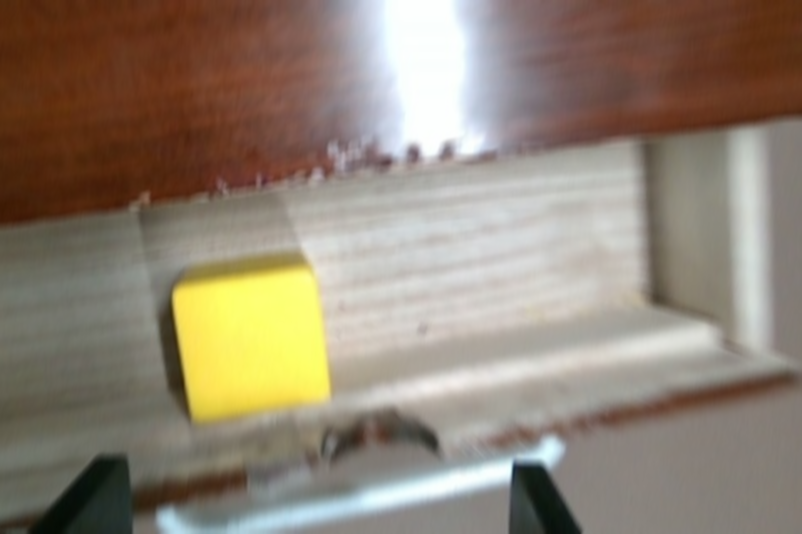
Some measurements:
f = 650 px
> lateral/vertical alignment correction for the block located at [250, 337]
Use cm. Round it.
left: 3 centimetres / up: 2 centimetres
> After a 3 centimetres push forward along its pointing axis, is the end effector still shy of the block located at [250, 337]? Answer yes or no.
yes
